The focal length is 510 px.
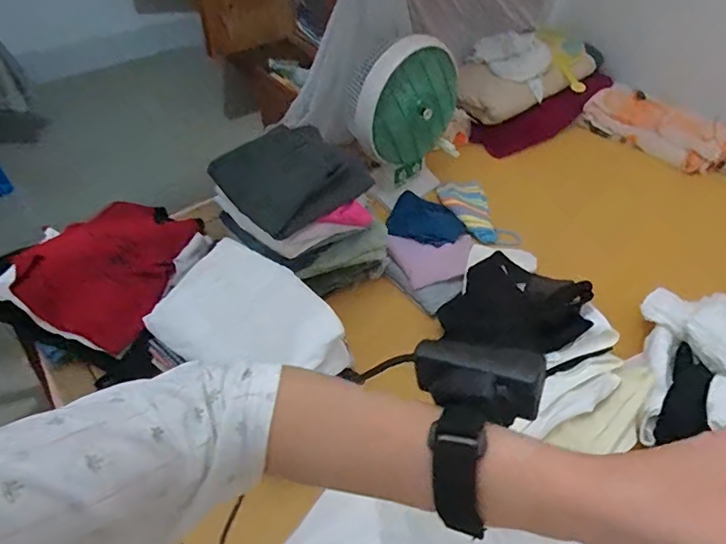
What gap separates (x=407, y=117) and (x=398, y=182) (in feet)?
0.641

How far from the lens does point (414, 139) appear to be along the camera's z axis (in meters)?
1.261

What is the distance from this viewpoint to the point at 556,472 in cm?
22.7

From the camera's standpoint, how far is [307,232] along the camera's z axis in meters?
0.963

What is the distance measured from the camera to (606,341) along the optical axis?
979mm

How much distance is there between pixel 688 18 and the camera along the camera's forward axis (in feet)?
4.706

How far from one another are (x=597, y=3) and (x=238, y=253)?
135.9cm

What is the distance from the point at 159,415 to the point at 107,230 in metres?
0.946

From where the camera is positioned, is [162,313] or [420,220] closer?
[162,313]

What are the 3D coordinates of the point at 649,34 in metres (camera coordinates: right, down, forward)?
(0.850, -0.706, 1.497)

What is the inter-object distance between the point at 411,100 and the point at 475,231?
348 mm

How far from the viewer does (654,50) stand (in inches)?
59.16

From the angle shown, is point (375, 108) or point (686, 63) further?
point (686, 63)

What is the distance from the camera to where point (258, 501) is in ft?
2.425

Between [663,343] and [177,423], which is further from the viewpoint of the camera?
[663,343]

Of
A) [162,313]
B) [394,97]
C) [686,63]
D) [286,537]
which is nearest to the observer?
[286,537]

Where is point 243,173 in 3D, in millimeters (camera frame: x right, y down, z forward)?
(-225, -187, 981)

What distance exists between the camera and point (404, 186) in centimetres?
136.8

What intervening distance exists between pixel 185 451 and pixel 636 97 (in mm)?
1724

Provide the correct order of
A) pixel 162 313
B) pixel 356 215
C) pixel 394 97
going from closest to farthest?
pixel 162 313
pixel 356 215
pixel 394 97

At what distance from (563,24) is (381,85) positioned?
0.800m

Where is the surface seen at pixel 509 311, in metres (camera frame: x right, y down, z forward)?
(0.307, 0.082, 1.062)

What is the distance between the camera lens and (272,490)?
2.436 ft
